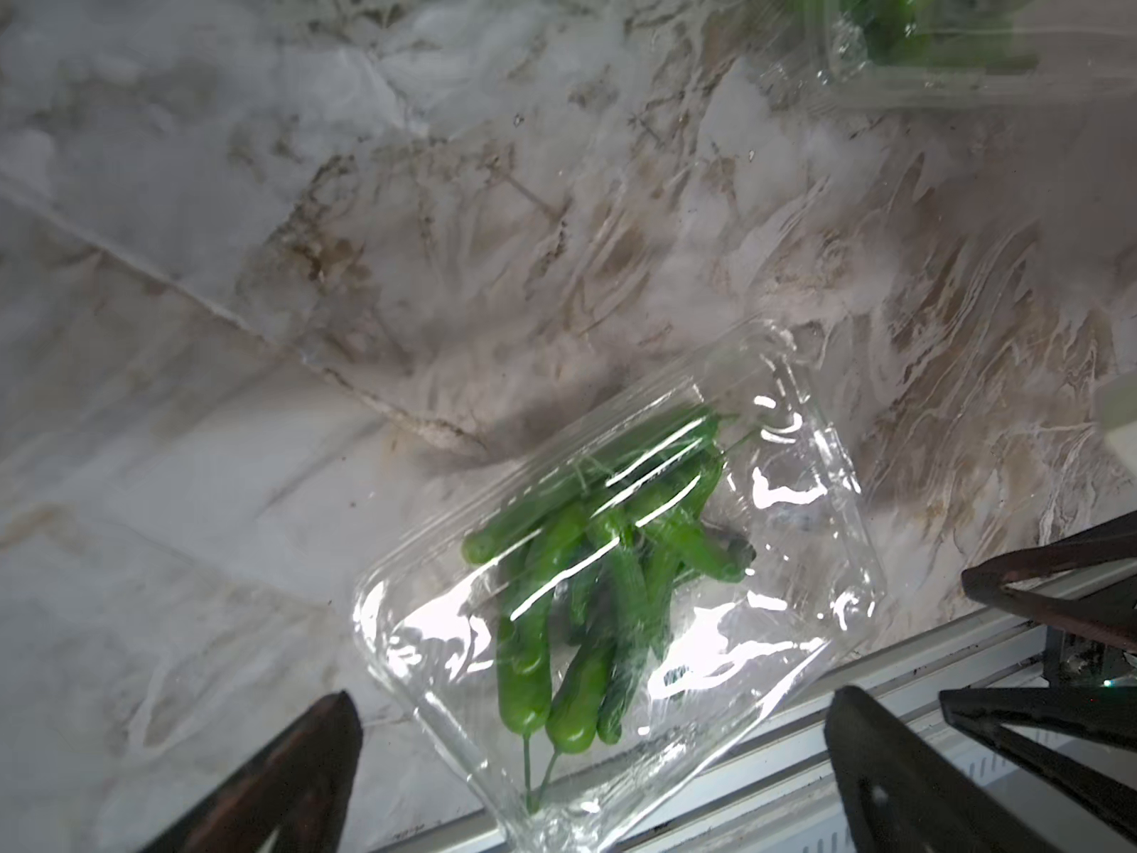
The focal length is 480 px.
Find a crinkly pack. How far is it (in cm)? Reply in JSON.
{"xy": [792, 591], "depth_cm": 26.9}
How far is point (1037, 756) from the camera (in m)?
0.170
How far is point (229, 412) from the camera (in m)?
0.174
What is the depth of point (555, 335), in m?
0.203
